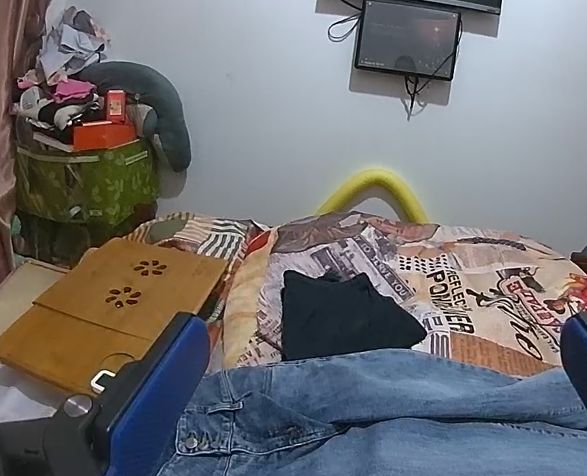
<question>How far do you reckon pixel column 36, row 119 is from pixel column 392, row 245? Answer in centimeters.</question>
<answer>145.1 cm</answer>
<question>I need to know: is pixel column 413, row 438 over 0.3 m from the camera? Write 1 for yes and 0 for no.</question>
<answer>1</answer>
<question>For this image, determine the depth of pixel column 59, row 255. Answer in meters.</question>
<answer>1.745 m</answer>
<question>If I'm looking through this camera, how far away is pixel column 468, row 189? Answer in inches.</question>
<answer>67.3 in</answer>
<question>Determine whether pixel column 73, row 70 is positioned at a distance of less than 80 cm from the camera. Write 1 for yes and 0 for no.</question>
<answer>0</answer>
